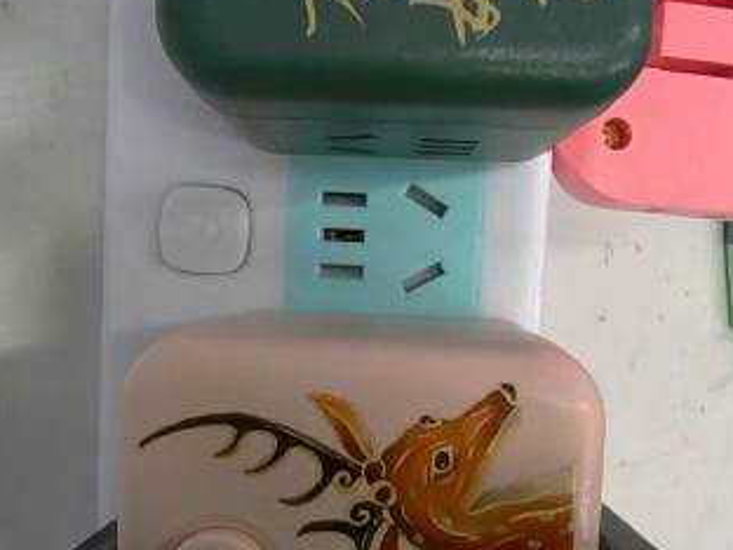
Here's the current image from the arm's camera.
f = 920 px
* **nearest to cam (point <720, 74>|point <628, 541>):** Point <628, 541>.
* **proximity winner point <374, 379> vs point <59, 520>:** Point <374, 379>.
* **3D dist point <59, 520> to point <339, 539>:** 3.9 in.
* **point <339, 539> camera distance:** 3.9 in.
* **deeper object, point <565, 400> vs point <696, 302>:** Point <696, 302>.
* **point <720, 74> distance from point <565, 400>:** 3.9 in.
